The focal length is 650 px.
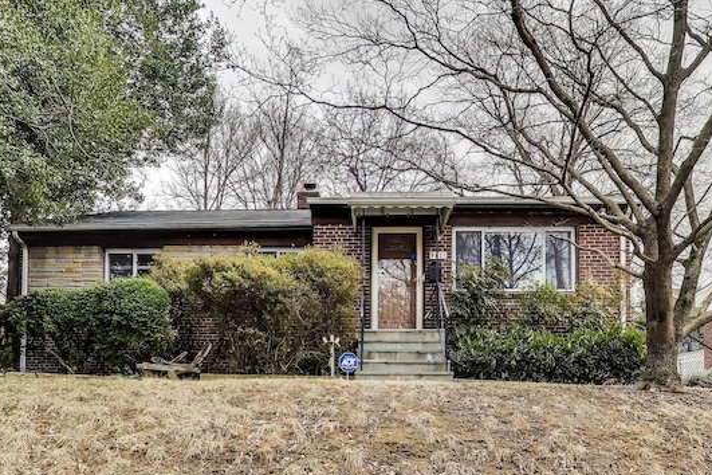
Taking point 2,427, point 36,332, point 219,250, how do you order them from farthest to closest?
point 219,250 → point 36,332 → point 2,427

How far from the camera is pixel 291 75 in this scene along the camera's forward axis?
746 cm

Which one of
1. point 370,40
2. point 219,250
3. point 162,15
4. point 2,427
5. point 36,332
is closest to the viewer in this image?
point 2,427

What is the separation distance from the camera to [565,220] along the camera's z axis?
39.2 feet

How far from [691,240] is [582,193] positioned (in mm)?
7345

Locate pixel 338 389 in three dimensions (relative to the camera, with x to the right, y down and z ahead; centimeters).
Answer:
(-19, 168, 716)

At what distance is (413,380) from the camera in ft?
30.8

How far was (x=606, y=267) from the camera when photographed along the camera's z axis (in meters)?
12.2

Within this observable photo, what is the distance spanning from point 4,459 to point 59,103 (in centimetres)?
597

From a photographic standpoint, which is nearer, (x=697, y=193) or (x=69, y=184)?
(x=69, y=184)

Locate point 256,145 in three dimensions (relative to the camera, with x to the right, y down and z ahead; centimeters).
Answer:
(-362, -334, 2373)

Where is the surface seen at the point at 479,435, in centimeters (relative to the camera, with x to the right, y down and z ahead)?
(105, 169, 558)

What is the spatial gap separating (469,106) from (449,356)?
4134 millimetres

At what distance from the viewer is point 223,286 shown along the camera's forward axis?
10030 mm

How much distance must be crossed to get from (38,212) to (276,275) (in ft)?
14.1

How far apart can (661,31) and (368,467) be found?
21.6 feet

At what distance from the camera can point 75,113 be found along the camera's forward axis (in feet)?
31.4

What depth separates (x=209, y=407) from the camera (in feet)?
20.3

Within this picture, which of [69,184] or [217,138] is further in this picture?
[217,138]

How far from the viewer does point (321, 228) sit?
40.2 feet

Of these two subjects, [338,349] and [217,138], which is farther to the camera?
[217,138]

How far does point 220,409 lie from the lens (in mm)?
6075

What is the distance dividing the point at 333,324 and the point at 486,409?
4.71m
